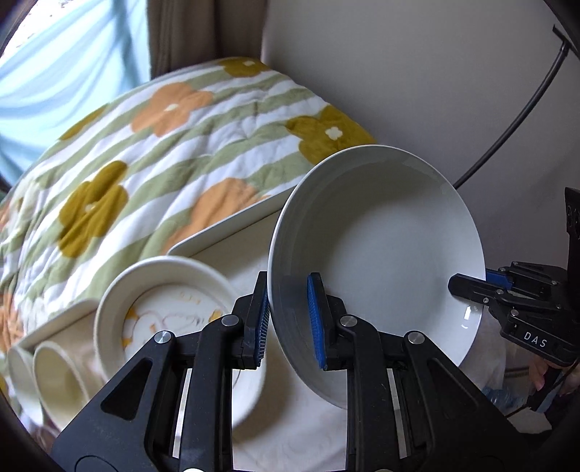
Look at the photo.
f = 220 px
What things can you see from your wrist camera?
I can see a large plate, a smaller round white dish, other white dishes at the left edge, a patterned cloth, a cable and black gripper parts.
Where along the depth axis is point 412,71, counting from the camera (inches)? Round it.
Approx. 19 inches
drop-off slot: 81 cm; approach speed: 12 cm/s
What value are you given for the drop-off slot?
The drop-off slot value is 81 cm.
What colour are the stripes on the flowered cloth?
The stripes are pale green and white.
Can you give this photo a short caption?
A robot gripper reaches toward a large white plate beside a flower-patterned cloth.
